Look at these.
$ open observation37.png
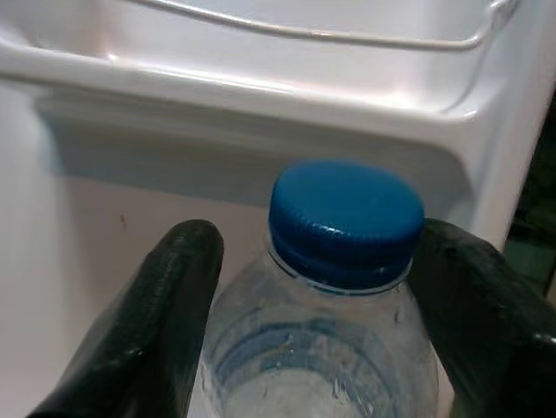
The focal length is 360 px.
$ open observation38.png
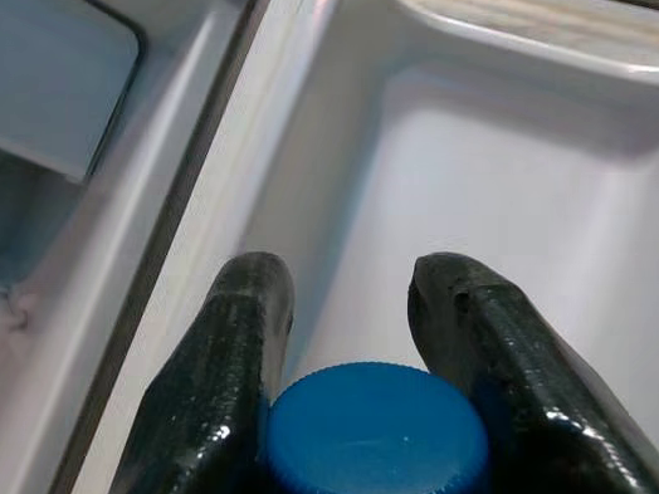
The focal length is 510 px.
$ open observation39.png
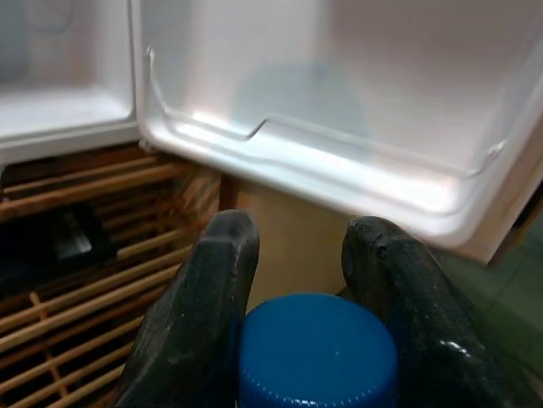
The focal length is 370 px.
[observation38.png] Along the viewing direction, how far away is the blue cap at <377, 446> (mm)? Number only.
61

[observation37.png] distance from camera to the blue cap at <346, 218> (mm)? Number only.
66

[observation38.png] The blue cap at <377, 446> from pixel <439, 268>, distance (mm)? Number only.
37

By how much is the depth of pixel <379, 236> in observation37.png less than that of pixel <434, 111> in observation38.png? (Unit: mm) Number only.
149

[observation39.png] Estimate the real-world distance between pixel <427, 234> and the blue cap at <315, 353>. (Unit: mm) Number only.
204

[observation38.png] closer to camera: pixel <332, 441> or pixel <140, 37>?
pixel <332, 441>

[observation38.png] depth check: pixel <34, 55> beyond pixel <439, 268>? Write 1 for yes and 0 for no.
1

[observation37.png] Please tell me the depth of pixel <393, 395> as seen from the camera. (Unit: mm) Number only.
79

